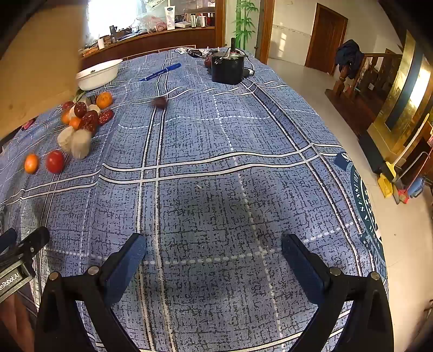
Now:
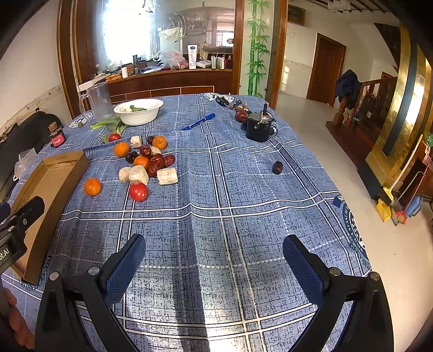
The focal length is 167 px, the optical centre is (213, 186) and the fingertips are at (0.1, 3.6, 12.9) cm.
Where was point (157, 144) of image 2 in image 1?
[99, 102]
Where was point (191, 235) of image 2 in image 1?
[93, 209]
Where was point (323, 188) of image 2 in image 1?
[318, 138]
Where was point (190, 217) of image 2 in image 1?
[98, 183]
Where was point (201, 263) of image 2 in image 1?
[96, 252]
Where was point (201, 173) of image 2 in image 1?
[136, 125]
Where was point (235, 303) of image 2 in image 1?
[141, 323]
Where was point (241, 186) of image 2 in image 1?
[182, 135]
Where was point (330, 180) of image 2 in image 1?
[328, 130]
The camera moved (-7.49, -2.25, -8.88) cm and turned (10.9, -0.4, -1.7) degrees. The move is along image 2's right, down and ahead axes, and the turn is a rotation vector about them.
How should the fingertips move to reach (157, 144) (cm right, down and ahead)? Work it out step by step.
In image 1: (99, 102)
Lens distortion: too large to triangulate
Estimated depth ~ 32.7 cm
Right of the camera ~ -11.8 cm
Down from the camera ~ -8.8 cm
From the fingertips = (right, down, depth) - fingertips = (-11.8, -8.8, 32.7) - (0.1, 3.6, 12.9) = (-11.9, -12.4, 19.8) cm
Between the fingers? no
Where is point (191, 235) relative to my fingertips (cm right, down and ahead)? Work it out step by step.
In image 1: (93, 209)
Lens distortion: too large to triangulate
Estimated depth ~ 20.2 cm
Right of the camera ~ -2.9 cm
Down from the camera ~ 6.2 cm
From the fingertips = (right, down, depth) - fingertips = (-2.9, 6.2, 20.2) - (0.1, 3.6, 12.9) = (-3.0, 2.6, 7.3) cm
Between the fingers? no
